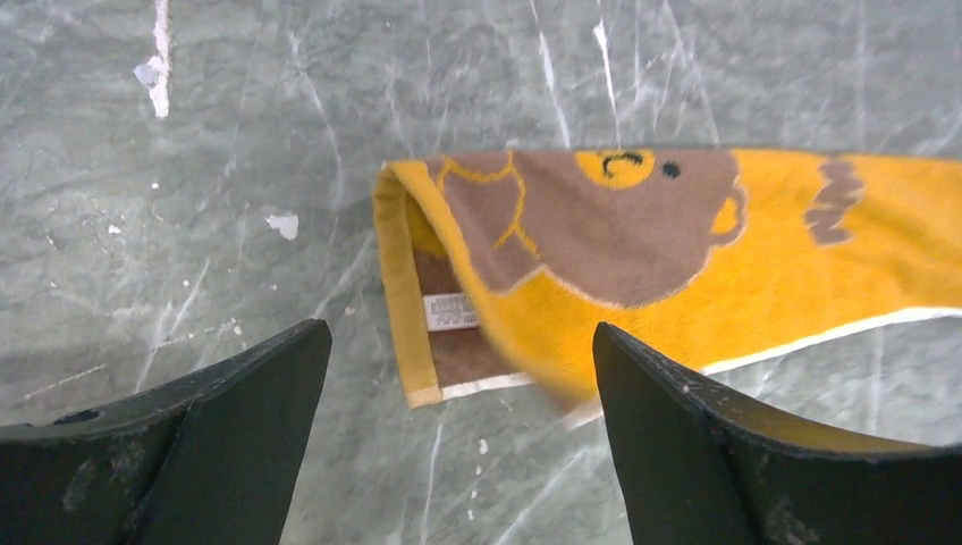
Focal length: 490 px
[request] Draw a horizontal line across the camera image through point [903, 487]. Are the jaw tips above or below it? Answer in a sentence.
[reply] In the camera image, the jaw tips are above point [903, 487].
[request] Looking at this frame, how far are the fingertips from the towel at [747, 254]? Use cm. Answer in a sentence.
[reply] The straight-line distance between the gripper tips and the towel is 21.7 centimetres.
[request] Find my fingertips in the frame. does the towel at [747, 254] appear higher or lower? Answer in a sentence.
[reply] The towel at [747, 254] is higher in the frame.
